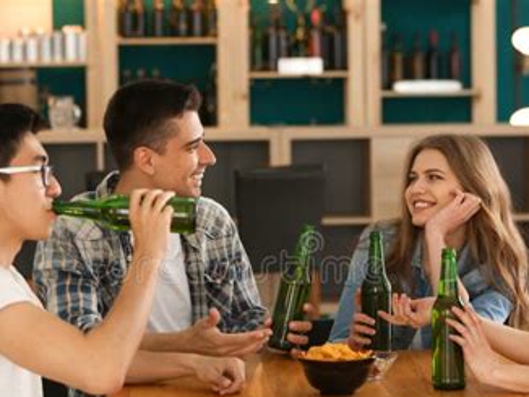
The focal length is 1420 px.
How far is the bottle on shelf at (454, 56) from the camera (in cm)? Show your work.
Edges: (454, 32), (455, 79)
Physical size: about 28.1 cm
Apparent size = sqrt((455 - 454)^2 + (79 - 32)^2) = 47 px
Distance from the camera = focal length * physical size / apparent size = 1420 * 28.1 / 47 = 849.0 cm
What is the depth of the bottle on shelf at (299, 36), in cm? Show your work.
Edges: (300, 12), (299, 56)
Physical size: about 26.0 cm
Apparent size = sqrt((300 - 299)^2 + (56 - 12)^2) = 44 px
Distance from the camera = focal length * physical size / apparent size = 1420 * 26.0 / 44 = 839.1 cm
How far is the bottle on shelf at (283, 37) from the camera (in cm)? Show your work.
Edges: (282, 12), (282, 57)
Physical size: about 25.8 cm
Apparent size = 57 - 12 = 45 px
Distance from the camera = focal length * physical size / apparent size = 1420 * 25.8 / 45 = 814.1 cm
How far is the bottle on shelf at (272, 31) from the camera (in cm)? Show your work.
Edges: (274, 0), (271, 70)
Physical size: about 40.9 cm
Apparent size = sqrt((274 - 271)^2 + (70 - 0)^2) = 70 px
Distance from the camera = focal length * physical size / apparent size = 1420 * 40.9 / 70 = 829.7 cm
